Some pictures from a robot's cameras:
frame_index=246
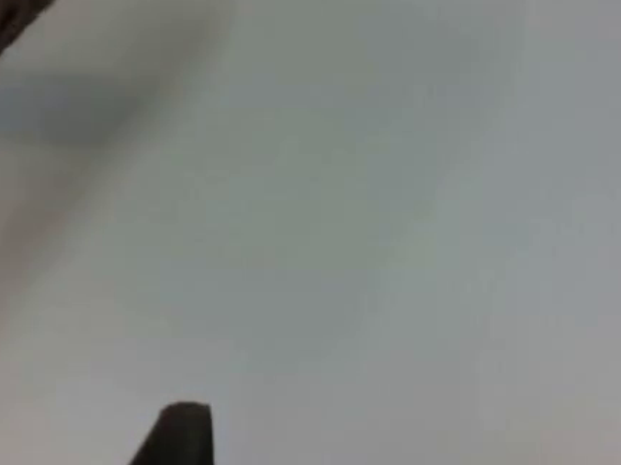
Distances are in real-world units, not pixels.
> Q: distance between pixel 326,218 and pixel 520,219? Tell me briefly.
About 0.109 m apart.
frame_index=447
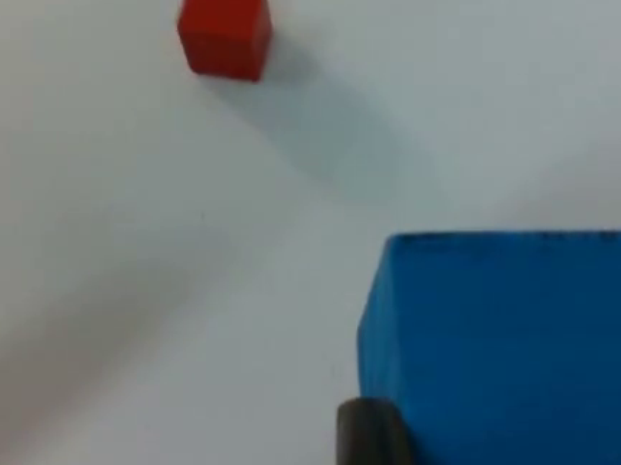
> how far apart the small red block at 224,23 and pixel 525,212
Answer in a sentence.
It comes to 0.127 m.
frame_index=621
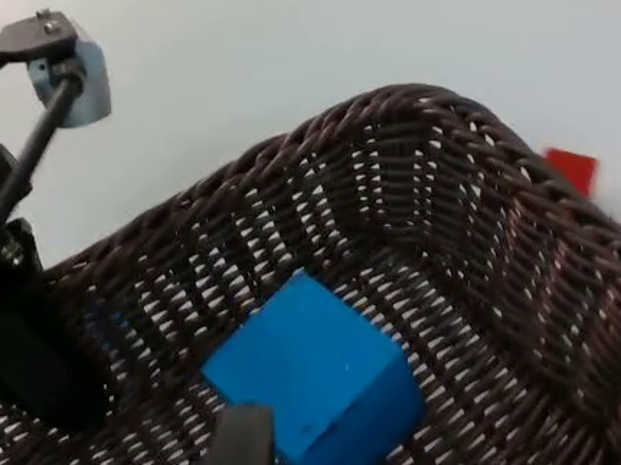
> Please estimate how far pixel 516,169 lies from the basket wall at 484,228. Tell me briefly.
About 0.040 m apart.
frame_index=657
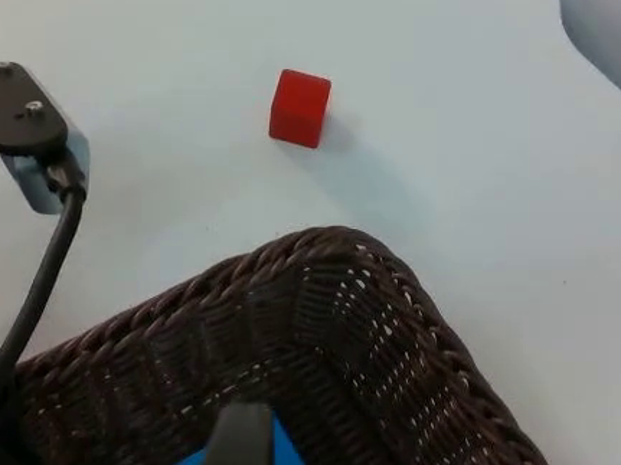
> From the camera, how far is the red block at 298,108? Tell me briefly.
Roughly 0.472 m from the viewpoint.
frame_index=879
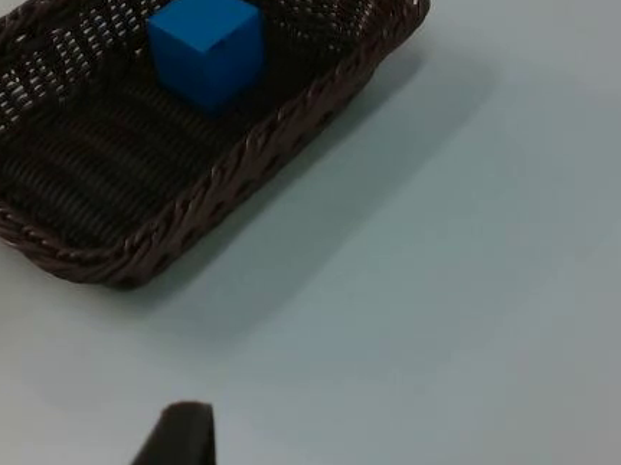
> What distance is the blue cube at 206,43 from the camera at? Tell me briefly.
Around 0.502 m.
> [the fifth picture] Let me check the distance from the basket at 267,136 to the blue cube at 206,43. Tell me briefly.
Best guess: 0.081 m.
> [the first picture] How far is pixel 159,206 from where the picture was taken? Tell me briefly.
About 0.505 m from the camera.
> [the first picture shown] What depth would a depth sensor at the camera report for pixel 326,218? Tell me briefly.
Maybe 0.503 m.
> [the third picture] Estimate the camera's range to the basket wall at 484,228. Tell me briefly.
Looks like 0.394 m.
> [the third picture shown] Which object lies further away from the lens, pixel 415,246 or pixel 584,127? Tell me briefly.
Probably pixel 584,127.
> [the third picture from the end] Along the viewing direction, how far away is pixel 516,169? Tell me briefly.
Roughly 0.363 m.
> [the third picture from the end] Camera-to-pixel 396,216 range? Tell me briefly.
0.439 m, roughly.
